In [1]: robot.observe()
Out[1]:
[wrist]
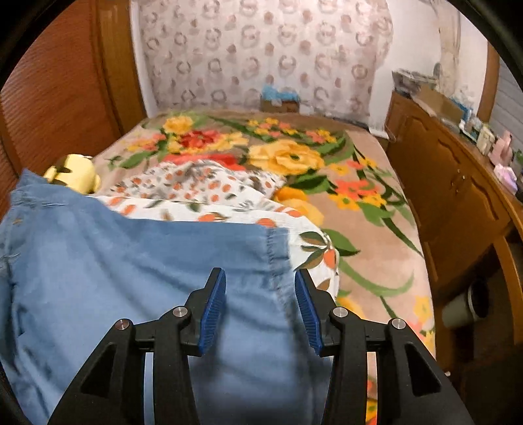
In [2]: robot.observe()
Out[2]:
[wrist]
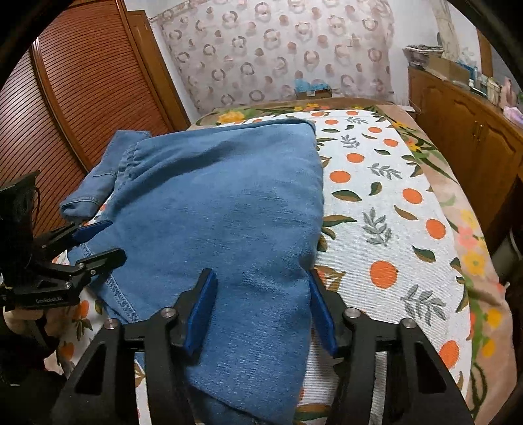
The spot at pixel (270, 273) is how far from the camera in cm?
11.3
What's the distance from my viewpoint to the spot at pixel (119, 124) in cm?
86.0
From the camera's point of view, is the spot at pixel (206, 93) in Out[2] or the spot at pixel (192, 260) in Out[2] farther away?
spot at pixel (206, 93) in Out[2]
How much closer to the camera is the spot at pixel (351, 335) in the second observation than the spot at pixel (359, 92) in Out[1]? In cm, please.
117.8
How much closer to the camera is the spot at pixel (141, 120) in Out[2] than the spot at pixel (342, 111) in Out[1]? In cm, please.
38.8
